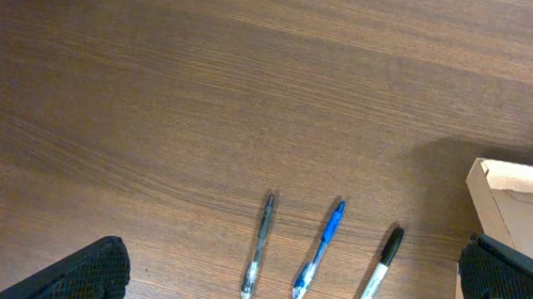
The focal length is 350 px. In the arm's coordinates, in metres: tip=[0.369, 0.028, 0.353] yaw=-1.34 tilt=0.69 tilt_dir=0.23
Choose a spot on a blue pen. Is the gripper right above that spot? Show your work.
Blue pen: at (306, 276)
Spot straight below the gripper: (298, 223)
Gap right in the picture ≈ 0.011 m
Gap up in the picture ≈ -0.063 m
Picture right, in the arm's axes = (cos(yaw), sin(yaw)) = (cos(-1.34), sin(-1.34)) = (0.229, -0.973)
Picture up, in the arm's axes = (-sin(yaw), cos(yaw)) = (0.973, 0.229)
Move = gap right · picture right + gap up · picture up = 0.011 · (0.229, -0.973) + (-0.063) · (0.973, 0.229) = (-0.059, -0.025) m
Goal = tip + move = (0.369, 0.028) + (-0.059, -0.025) = (0.310, 0.003) m
Distance to move = √((-0.059)² + (-0.025)²) = 0.064 m
Lined up (within 0.02 m)? 0.064 ≥ 0.02, so no
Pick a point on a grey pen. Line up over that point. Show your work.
Grey pen: at (253, 265)
Spot straight below the gripper: (298, 223)
Gap right in the picture ≈ -0.055 m
Gap up in the picture ≈ -0.052 m
Picture right, in the arm's axes = (cos(yaw), sin(yaw)) = (cos(-1.34), sin(-1.34)) = (0.229, -0.973)
Picture up, in the arm's axes = (-sin(yaw), cos(yaw)) = (0.973, 0.229)
Move = gap right · picture right + gap up · picture up = -0.055 · (0.229, -0.973) + (-0.052) · (0.973, 0.229) = (-0.063, 0.042) m
Goal = tip + move = (0.369, 0.028) + (-0.063, 0.042) = (0.306, 0.070) m
Distance to move = √((-0.063)² + 0.042²) = 0.076 m
Lined up before moving (within 0.02 m)? 0.076 ≥ 0.02, so no
